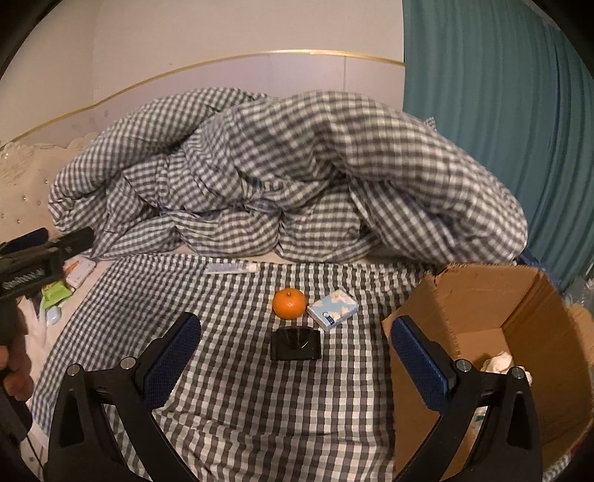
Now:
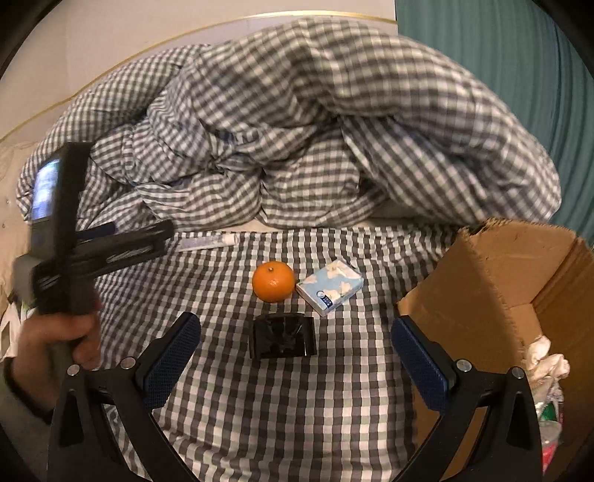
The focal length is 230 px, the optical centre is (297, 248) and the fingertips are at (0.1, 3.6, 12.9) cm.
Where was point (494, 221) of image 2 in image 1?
[454, 265]
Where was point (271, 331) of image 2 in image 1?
[288, 339]
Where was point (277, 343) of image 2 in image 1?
[292, 349]
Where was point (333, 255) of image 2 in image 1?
[335, 285]
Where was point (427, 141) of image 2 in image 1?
[414, 201]
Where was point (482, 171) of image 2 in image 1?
[454, 226]
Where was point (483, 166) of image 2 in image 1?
[454, 222]
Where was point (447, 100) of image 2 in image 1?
[429, 174]
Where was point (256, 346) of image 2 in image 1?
[276, 351]
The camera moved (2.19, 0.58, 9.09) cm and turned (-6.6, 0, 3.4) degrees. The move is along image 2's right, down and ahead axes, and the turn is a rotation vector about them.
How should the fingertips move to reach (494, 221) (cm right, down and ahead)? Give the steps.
In image 1: (454, 265)
Lens distortion: too large to triangulate
Depth by eye ≈ 14.4 cm
Right of the camera ≈ 17.1 cm
Down from the camera ≈ -2.3 cm
Offset = (right, down, depth) − fingertips = (17.1, -2.3, 14.4) − (0.1, 3.6, 12.9) = (17.0, -5.9, 1.5) cm
Between the fingers? no
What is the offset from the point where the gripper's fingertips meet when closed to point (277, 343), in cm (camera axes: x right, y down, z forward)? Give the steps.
In image 1: (292, 349)
Lens distortion: too large to triangulate
Depth by eye ≈ 23.0 cm
Right of the camera ≈ -2.2 cm
Down from the camera ≈ 10.1 cm
Offset = (right, down, depth) − fingertips = (-2.2, 10.1, 23.0) − (0.1, 3.6, 12.9) = (-2.3, 6.5, 10.1) cm
Between the fingers? no
